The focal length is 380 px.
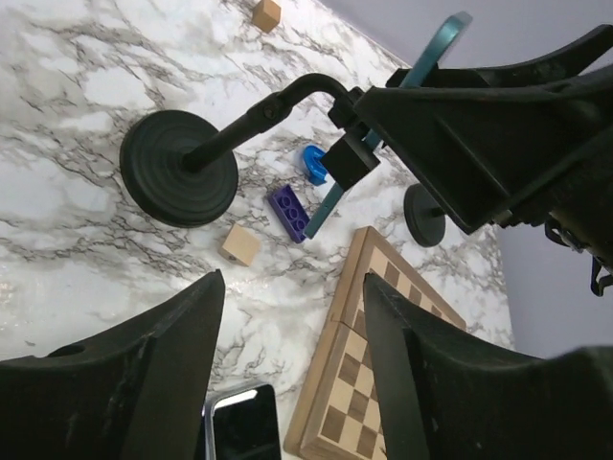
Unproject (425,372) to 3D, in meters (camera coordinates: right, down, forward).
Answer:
(0.021, 0.025, 0.068)

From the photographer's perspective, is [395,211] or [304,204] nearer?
[304,204]

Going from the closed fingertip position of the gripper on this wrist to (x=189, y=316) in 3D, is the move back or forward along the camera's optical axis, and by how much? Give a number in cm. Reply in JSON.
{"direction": "back", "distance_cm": 4.5}

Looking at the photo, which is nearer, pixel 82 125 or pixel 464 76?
pixel 464 76

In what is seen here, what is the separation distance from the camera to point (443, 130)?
166 mm

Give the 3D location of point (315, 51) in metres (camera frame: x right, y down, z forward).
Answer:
(0.009, -0.263, 0.536)

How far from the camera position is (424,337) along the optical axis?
83 mm

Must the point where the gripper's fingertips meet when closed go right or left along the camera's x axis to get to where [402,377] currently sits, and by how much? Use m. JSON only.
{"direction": "right", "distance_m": 0.028}

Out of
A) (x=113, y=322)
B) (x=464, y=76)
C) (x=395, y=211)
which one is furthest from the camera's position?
(x=395, y=211)

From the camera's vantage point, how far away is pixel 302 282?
43.8 cm

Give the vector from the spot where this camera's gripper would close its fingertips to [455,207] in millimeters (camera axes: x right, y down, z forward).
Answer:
(73, -31, 22)

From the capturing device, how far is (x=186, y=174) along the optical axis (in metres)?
0.345

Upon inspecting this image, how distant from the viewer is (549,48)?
28.23 inches

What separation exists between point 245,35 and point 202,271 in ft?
0.953

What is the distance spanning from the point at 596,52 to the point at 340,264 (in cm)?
34.0

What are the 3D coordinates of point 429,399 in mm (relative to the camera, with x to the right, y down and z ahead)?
(22, 30, 67)

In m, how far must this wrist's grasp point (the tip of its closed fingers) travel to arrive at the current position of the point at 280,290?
0.270

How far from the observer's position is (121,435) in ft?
0.223

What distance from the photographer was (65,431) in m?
0.057

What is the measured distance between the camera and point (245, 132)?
28.0 cm

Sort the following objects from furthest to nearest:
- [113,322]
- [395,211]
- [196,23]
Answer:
1. [395,211]
2. [196,23]
3. [113,322]

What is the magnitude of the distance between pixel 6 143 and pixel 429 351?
12.76 inches

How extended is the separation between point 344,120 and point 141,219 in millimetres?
202

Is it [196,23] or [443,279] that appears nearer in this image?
[196,23]

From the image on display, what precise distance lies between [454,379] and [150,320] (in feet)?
0.240

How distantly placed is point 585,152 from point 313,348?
350 millimetres

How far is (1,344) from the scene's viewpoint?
0.812 feet
